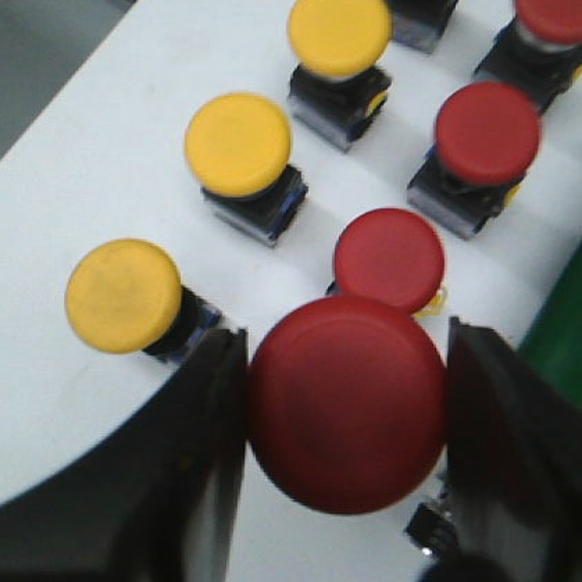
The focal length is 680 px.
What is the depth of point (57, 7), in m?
1.21
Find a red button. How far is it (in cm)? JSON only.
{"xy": [347, 374], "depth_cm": 12.3}
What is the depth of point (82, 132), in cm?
32.1
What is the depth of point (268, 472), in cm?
12.2
